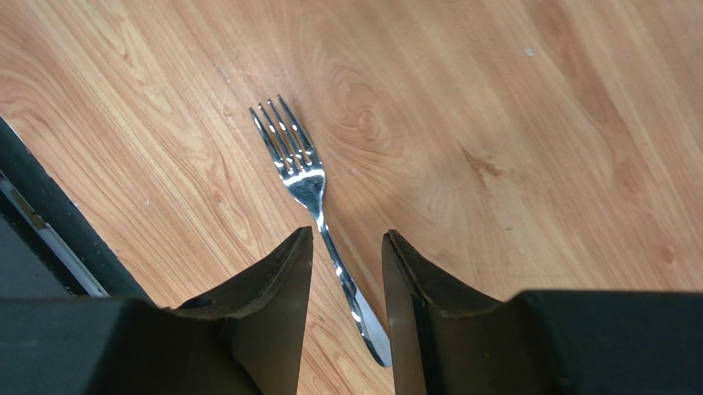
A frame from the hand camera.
end effector to the fork at (301, 169) axial	50 mm
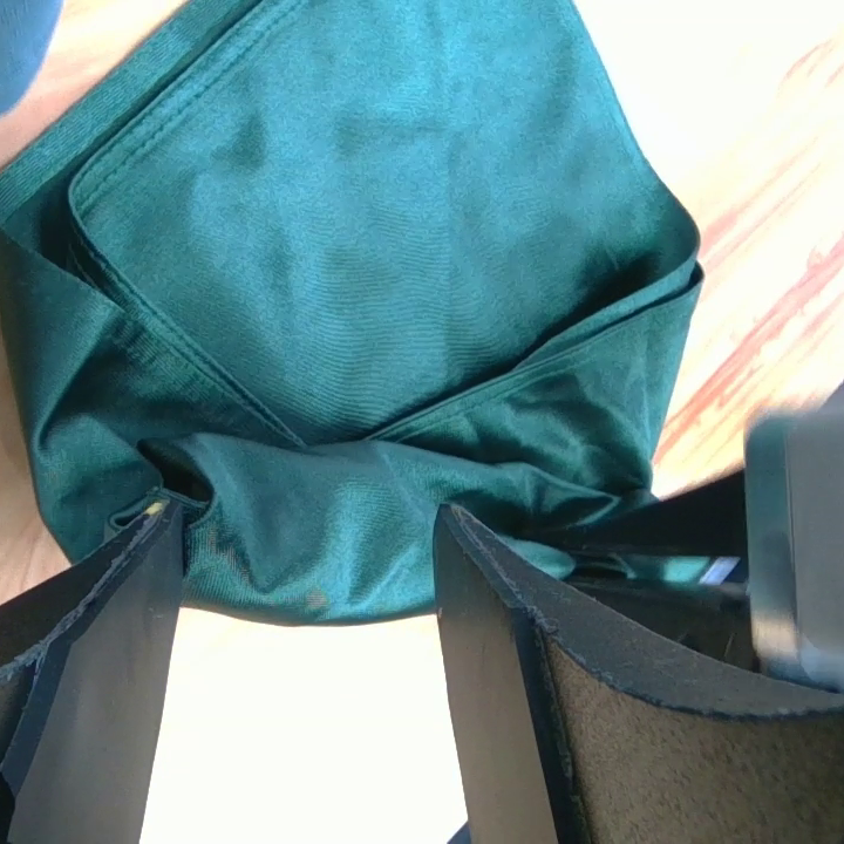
end effector to the napkin at (345, 264) axial	101 mm
